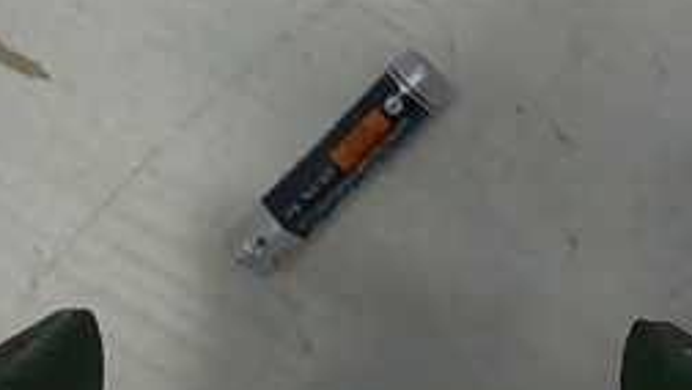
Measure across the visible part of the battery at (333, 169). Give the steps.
True size ≈ 4.3 cm
Endpoints: (240, 262), (435, 68)
Size in pixels = √((435 - 240)² + (262 - 68)²) = 275 px
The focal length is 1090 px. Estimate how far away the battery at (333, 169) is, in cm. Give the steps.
Depth = focal length × true size / size in pixels = 1090 × 4.3 / 275 = 17.0 cm
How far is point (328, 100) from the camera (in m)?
0.174
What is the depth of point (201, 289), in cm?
18.2
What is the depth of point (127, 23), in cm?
17.5
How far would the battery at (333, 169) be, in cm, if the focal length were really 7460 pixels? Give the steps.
Depth = focal length × true size / size in pixels = 7460 × 4.3 / 275 = 116.6 cm
